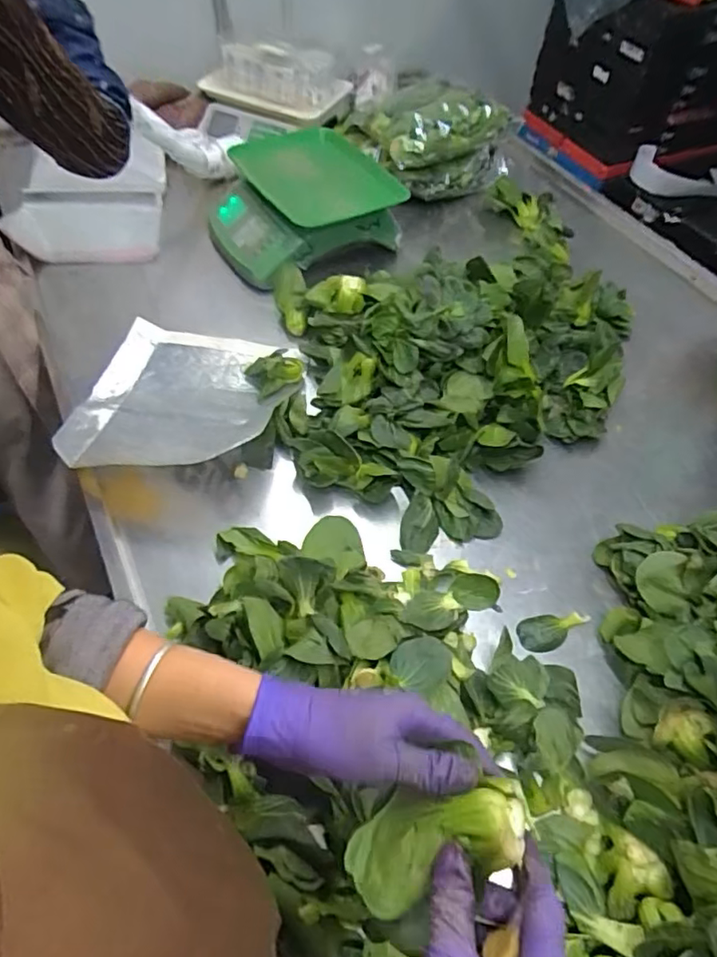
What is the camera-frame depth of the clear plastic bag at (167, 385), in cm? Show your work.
Edges: (77, 406), (280, 402)
Real size across the view ≈ 27.0 cm
Size in pixels = √((280 - 77)² + (406 - 402)²) = 203 px
Focal length ≈ 580 px
Distance from the camera = focal length × real size / size in pixels = 580 × 27.0 / 203 = 77.1 cm
